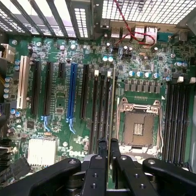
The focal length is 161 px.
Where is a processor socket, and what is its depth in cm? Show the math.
Location: (138, 127)
Edge pixels: (115, 124), (161, 128)
Apparent span = √((161 - 115)² + (128 - 124)²) = 46 px
Real span ≈ 7.8 cm
Distance = focal length × real span / apparent span = 161 × 7.8 / 46 = 27.3 cm
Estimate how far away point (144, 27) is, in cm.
24.4
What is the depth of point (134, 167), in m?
0.097
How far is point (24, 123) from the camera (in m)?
0.272
